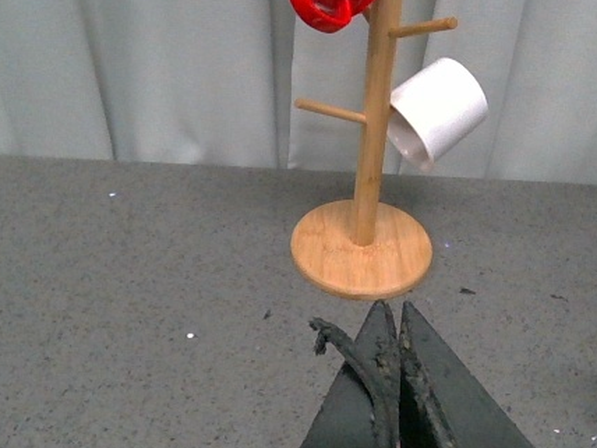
Is the point at (251, 440) nearer to the camera than the point at (24, 212), or the other way round?
[1] the point at (251, 440) [2] the point at (24, 212)
Answer:
[1]
Is the point at (387, 187) or the point at (377, 247) the nearer one?
[1] the point at (387, 187) [2] the point at (377, 247)
Answer:
[2]
The point at (251, 440) from the point at (24, 212), distance?
[1] 13.4 inches [2] 3.2 inches [3] 1.6 inches [4] 6.5 inches
Answer:
[1]
Range to the point at (159, 204)?
[1] 15.6 inches [2] 22.5 inches [3] 10.7 inches [4] 32.7 inches
Answer:
[2]
Looking at this photo, what's the depth of the point at (421, 38)?
[1] 21.1 inches [2] 10.0 inches [3] 4.7 inches
Answer:
[1]
What's the straight distance from the point at (377, 247) over to the point at (441, 434)?
[1] 33.8 inches [2] 17.4 inches
Answer:
[2]
Measure how far the point at (387, 187) and the point at (159, 204) are from each other.
[1] 2.7 inches [2] 9.4 inches [3] 5.1 inches [4] 1.5 inches
Answer:
[2]
